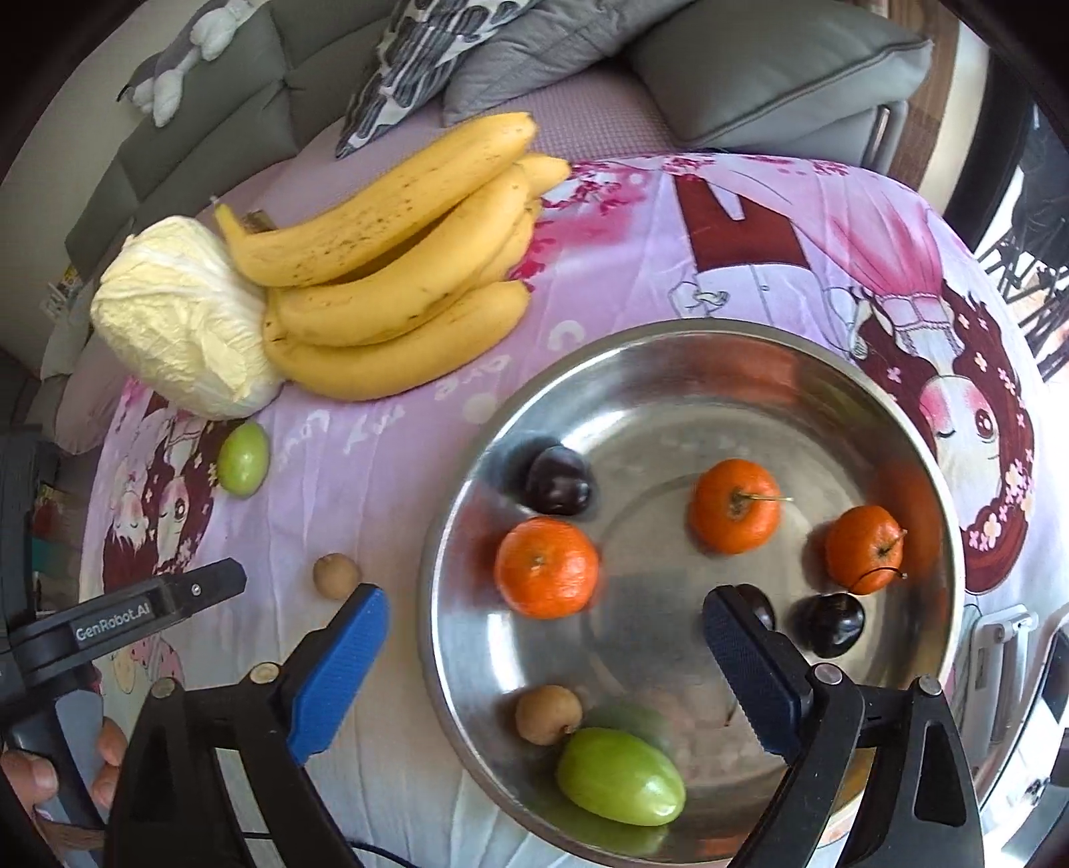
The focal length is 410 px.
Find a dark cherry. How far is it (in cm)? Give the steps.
Position in the image: (558, 486)
Edges: (529, 468), (591, 499)
Apparent size = √((591 - 529)² + (499 - 468)²) = 69 px
Actual size ≈ 2.8 cm
Depth = focal length · actual size / apparent size = 410 · 2.8 / 69 = 16.6 cm
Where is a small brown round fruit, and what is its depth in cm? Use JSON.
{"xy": [547, 712], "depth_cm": 14.1}
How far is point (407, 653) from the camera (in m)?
0.177
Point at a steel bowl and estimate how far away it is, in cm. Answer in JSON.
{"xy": [659, 402], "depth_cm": 18.4}
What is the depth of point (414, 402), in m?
0.224
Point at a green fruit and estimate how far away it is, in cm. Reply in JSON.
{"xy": [610, 772], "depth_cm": 11.9}
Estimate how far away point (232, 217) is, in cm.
15.1
